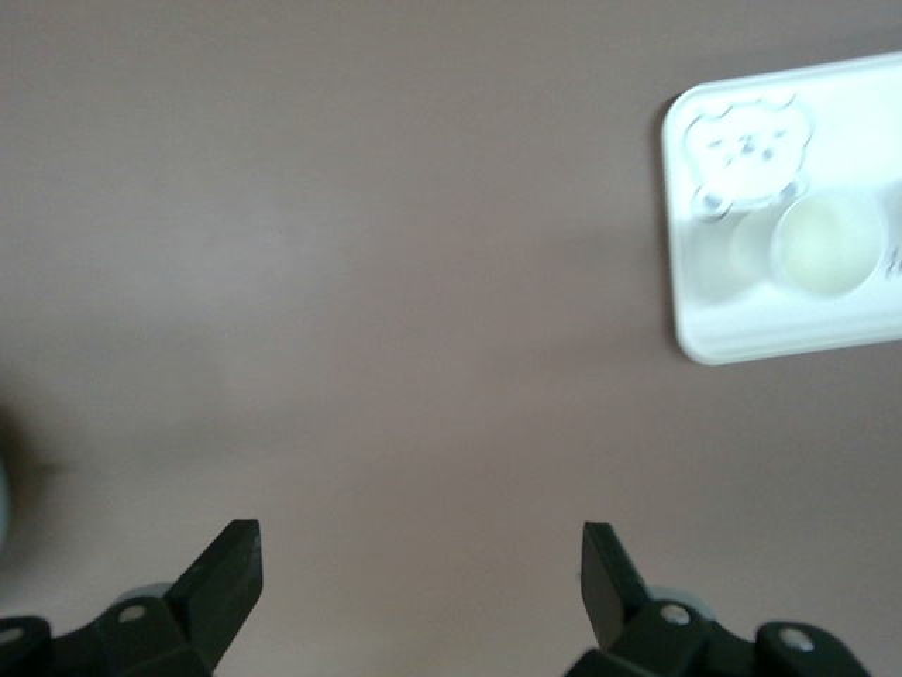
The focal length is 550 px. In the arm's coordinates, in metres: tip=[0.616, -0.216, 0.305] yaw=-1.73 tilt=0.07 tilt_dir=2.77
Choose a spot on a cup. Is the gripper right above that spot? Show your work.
Cup: at (819, 246)
Spot straight below the gripper: (448, 361)
Gap right in the image ≈ 0.284 m
Gap up in the image ≈ 0.093 m
Image right, in the arm's axes = (cos(yaw), sin(yaw)) = (cos(-1.73), sin(-1.73)) = (-0.159, -0.987)
Image up, in the arm's axes = (-sin(yaw), cos(yaw)) = (0.987, -0.159)
Move = gap right × image right + gap up × image up = 0.284 × (-0.159, -0.987) + 0.093 × (0.987, -0.159) = (0.047, -0.295) m
New position = tip + move = (0.616, -0.216) + (0.047, -0.295) = (0.663, -0.511) m
Length of the move = √(0.047² + (-0.295)²) = 0.299 m
Lined up (within 0.02 m)? 0.299 ≥ 0.02, so no
